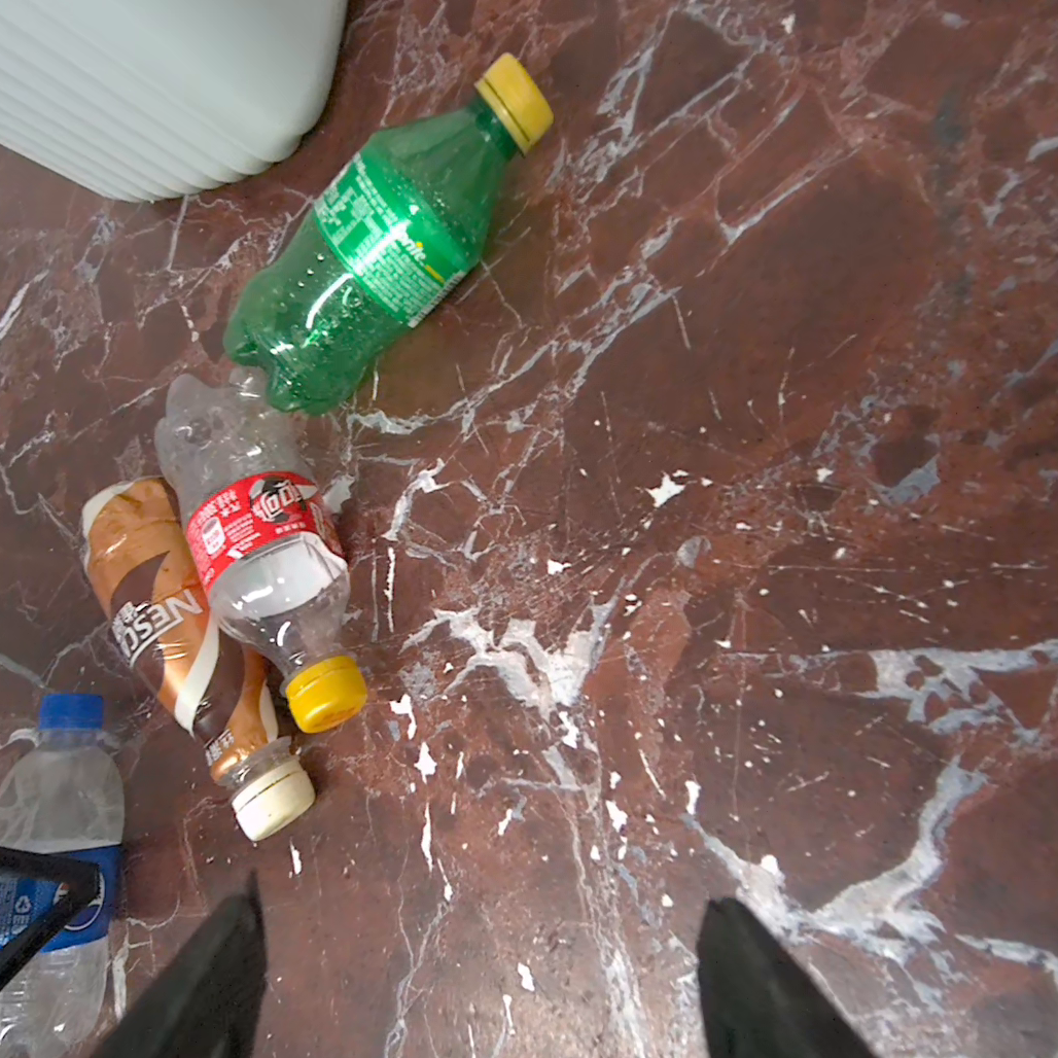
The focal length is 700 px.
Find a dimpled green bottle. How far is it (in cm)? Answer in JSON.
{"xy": [390, 237], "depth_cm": 26.7}
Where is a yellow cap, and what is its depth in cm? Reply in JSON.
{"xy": [507, 86], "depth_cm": 26.1}
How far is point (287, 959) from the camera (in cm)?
31.3
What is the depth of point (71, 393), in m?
0.464
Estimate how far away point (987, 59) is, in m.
0.221
